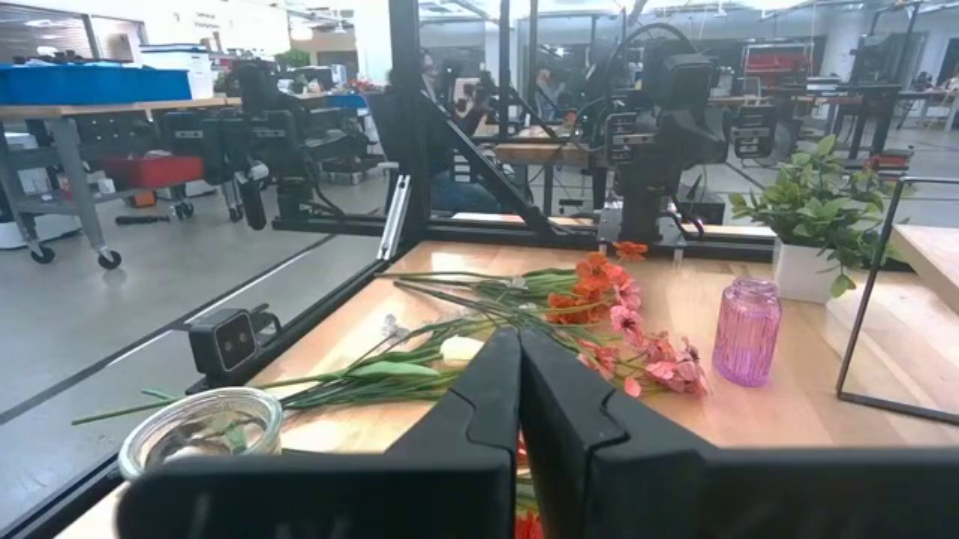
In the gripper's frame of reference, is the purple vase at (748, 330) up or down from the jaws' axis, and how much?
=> Go 13.4 centimeters down.
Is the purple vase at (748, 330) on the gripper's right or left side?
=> From what I can see, right.
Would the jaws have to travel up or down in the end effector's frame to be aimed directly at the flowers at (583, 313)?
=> Shift down.
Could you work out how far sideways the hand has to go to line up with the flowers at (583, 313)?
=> 9.5 centimeters right, approximately.
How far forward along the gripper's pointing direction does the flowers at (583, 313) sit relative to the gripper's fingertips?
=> Looks like 35.4 centimeters.
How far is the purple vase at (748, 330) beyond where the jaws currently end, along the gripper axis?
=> Approximately 26.0 centimeters.
